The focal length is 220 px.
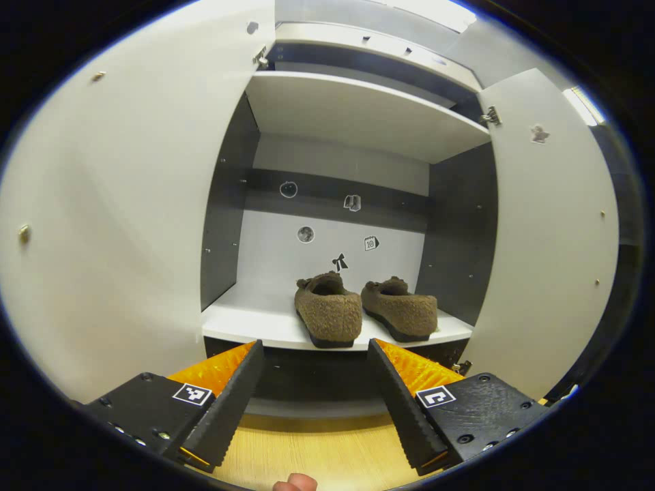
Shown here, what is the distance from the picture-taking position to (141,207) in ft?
0.369

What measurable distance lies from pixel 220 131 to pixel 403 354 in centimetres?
32.2

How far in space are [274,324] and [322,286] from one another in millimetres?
101

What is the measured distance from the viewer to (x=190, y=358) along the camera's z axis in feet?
0.637

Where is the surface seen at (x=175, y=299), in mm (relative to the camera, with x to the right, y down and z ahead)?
(-155, 62, 177)

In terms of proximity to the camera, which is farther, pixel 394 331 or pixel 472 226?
pixel 472 226

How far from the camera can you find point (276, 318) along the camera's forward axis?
1.081ft

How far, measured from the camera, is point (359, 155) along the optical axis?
509 mm

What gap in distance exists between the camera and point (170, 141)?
0.124 meters

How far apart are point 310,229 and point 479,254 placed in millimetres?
383

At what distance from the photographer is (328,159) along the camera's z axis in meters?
0.506

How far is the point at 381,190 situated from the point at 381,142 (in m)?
0.139

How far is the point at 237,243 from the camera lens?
0.483 meters

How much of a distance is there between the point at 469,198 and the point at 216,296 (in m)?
0.554

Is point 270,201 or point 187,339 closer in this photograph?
point 187,339

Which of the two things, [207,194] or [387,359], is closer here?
[387,359]

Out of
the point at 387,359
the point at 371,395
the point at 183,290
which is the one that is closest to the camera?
the point at 387,359

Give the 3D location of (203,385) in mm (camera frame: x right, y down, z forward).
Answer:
(-61, 79, 73)

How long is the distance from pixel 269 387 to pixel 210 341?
0.621 feet

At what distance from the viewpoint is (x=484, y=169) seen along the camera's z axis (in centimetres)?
33.2

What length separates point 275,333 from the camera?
275 mm

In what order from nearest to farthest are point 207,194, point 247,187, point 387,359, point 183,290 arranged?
point 387,359 < point 183,290 < point 207,194 < point 247,187

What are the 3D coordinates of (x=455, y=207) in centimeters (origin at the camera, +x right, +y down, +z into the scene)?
(29.2, -9.9, 43.0)
